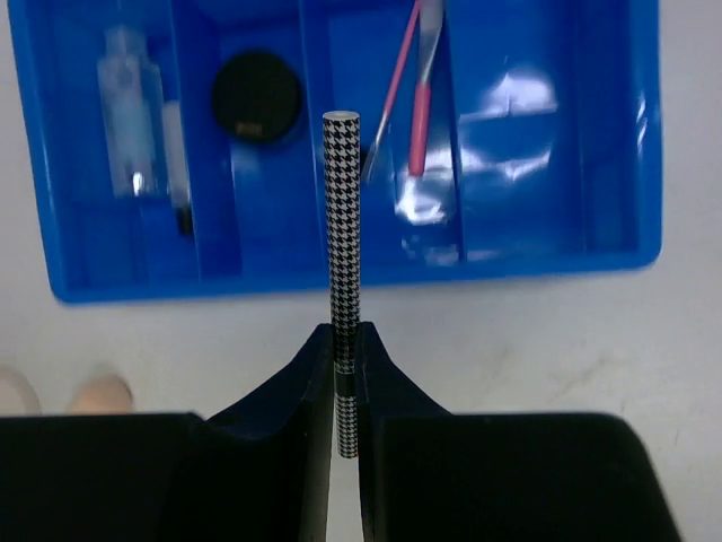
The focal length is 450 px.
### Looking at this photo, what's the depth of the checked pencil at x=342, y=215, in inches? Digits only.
4.3

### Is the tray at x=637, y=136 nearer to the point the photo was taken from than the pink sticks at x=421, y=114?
yes

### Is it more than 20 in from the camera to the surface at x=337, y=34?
no

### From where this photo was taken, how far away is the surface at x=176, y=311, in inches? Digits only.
13.9

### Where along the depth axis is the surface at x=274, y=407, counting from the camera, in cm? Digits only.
7.9

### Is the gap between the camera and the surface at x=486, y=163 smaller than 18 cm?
no

